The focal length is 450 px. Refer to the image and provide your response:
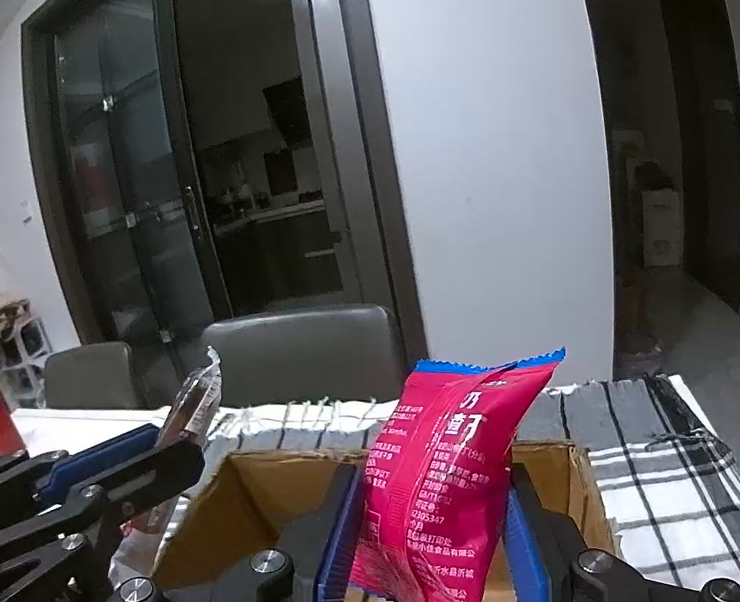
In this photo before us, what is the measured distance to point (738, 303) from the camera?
199.9cm

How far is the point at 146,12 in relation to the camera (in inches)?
52.24

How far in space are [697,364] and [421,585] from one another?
215.2cm

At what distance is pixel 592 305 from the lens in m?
1.24

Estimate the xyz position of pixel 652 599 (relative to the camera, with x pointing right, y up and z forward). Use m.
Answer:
(0.048, -0.051, 0.054)

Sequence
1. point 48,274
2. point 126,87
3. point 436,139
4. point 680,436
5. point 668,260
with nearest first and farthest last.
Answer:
1. point 680,436
2. point 436,139
3. point 126,87
4. point 48,274
5. point 668,260

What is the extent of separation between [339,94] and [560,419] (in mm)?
1231

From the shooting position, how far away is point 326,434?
55.7cm

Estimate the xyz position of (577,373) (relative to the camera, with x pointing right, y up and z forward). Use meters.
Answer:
(0.657, -0.223, 1.321)

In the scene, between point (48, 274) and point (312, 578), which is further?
point (48, 274)

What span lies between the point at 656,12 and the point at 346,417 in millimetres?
3574

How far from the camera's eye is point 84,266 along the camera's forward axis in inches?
69.97

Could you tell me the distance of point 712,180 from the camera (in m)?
2.18

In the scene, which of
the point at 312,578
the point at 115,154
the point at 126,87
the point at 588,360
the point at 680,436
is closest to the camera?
the point at 312,578

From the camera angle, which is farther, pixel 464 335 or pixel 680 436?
pixel 464 335

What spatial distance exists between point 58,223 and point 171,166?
0.67 metres

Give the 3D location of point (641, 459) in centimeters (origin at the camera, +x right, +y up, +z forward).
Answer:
(27.2, -15.6, 37.8)

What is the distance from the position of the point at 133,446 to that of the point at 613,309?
1352 mm

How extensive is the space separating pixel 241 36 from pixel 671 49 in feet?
10.56

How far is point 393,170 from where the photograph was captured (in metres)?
1.25

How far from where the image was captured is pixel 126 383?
778 mm

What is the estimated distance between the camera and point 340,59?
1.29 m
